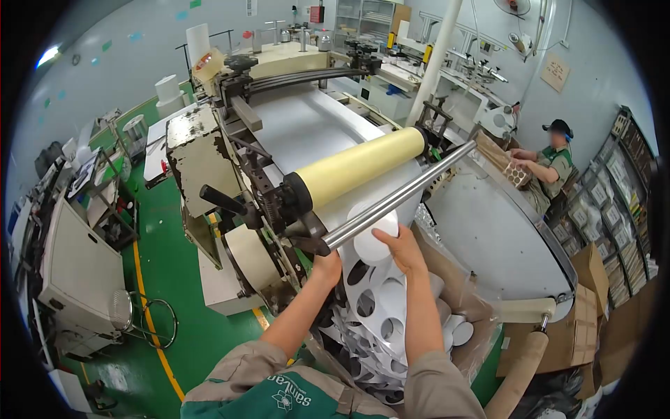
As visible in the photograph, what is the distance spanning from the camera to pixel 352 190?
1.496 feet

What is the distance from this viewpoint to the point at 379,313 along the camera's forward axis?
23.38 inches

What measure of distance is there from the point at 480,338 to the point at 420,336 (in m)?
0.526

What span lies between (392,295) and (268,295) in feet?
1.297

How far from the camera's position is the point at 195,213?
1.768 feet

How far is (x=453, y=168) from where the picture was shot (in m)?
0.684

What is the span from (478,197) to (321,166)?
1.933ft

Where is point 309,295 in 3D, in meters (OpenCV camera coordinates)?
(-0.048, 0.150, 0.360)

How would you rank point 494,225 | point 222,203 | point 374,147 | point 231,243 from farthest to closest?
point 494,225 > point 374,147 > point 231,243 > point 222,203

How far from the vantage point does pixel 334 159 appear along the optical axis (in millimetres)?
432

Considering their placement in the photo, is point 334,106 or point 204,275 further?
point 204,275

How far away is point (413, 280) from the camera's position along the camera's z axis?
371 mm

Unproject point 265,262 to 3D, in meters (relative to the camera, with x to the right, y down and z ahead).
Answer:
(-0.141, 0.102, 0.408)

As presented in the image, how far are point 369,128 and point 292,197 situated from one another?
0.398m

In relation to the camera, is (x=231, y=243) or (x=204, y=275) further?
(x=204, y=275)

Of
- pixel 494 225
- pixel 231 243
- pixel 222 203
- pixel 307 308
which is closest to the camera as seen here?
pixel 222 203

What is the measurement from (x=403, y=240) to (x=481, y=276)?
1.957ft

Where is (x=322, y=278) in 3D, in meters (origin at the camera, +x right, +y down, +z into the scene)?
(-0.024, 0.122, 0.377)

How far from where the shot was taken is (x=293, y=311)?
0.345 m

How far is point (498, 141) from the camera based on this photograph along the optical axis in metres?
1.406

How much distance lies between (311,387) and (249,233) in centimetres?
31.6

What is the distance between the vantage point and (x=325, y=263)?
381 millimetres
